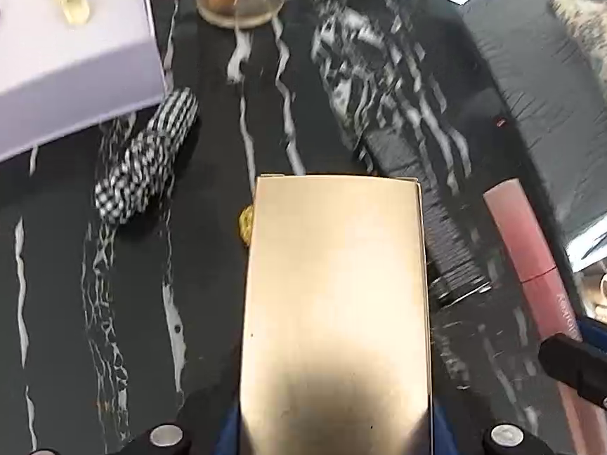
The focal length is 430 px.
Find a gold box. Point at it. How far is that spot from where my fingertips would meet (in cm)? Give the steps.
Where the fingertips would meet: at (330, 353), depth ≈ 13.1 cm
Gold box: at (335, 357), depth ≈ 9.6 cm
Forward = object depth − fingertip depth = 9.6 − 13.1 = -3.5 cm
Right of the fingertips ≈ 0.1 cm
Down from the fingertips ≈ -0.8 cm
Total distance = √(forward² + right² + down²) = √((-3.5)² + 0.1² + (-0.8)²) = 3.6 cm
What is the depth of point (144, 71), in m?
0.239
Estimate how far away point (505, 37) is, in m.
0.485
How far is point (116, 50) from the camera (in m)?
0.213
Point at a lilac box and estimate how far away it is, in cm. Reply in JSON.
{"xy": [89, 69], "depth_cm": 21.4}
